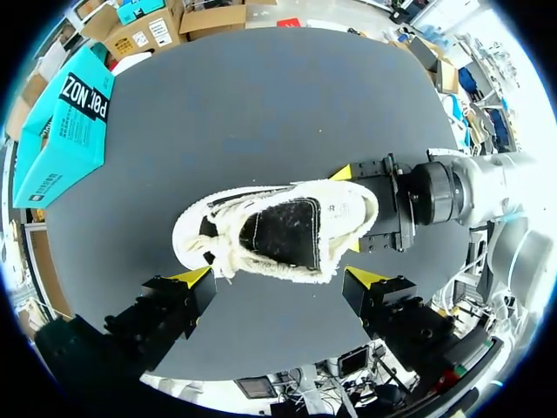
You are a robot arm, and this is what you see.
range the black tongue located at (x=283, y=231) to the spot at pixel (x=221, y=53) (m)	0.331
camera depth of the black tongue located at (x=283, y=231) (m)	0.152
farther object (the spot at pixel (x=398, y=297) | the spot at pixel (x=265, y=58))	spot at pixel (x=265, y=58)
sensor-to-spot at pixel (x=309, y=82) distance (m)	0.259
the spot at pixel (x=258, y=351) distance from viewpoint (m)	0.240
